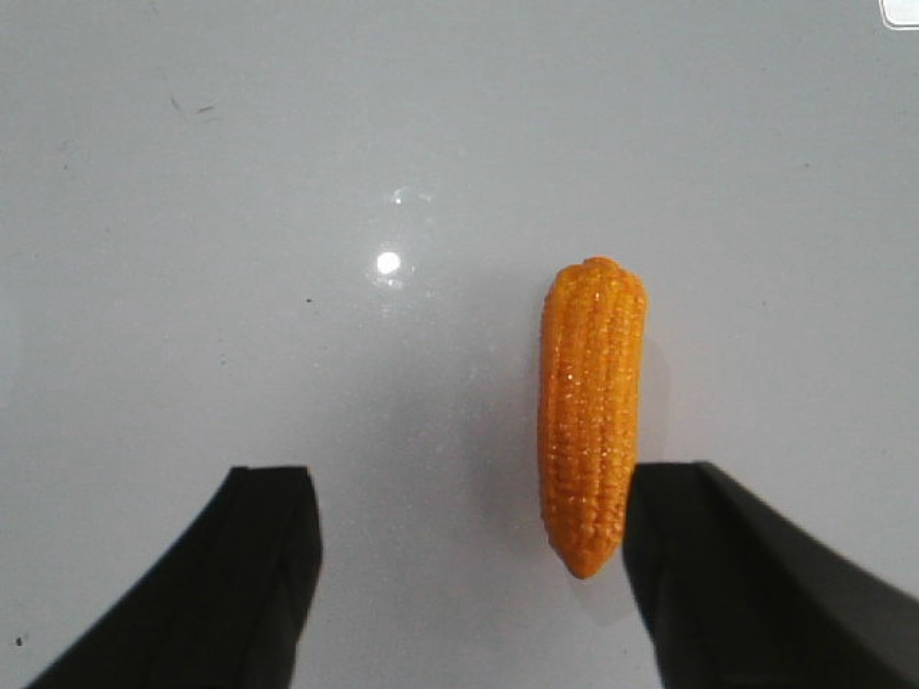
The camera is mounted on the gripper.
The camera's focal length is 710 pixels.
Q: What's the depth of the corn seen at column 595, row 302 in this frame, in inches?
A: 12.1 in.
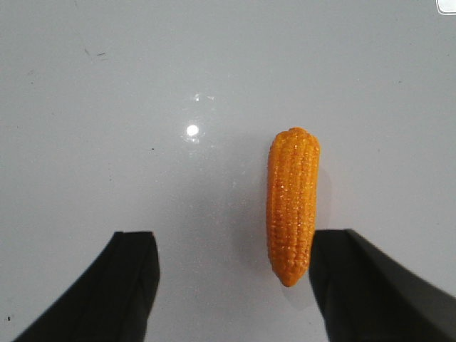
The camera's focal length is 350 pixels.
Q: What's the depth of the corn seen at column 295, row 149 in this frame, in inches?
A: 12.1 in.
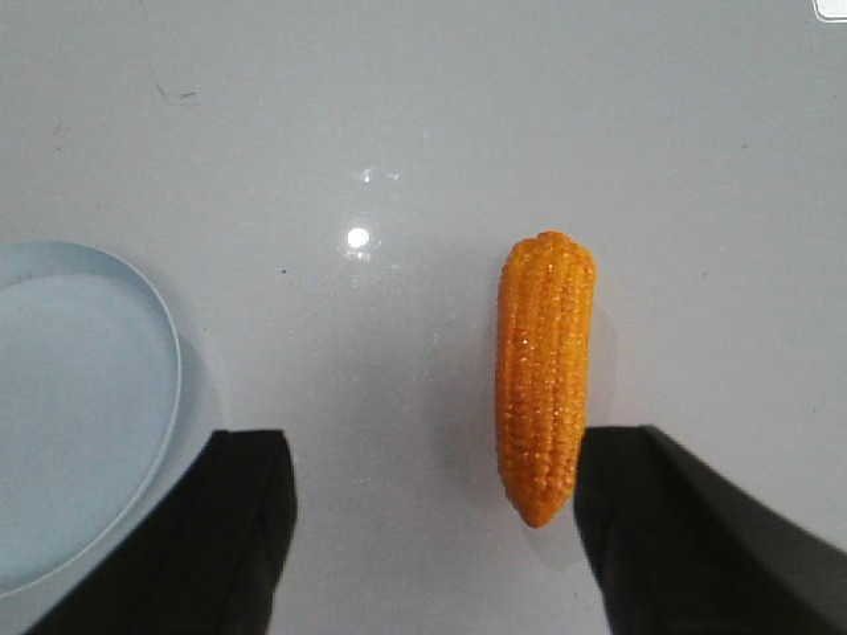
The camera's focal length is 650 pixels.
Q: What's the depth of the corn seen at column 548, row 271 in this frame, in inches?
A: 12.1 in.
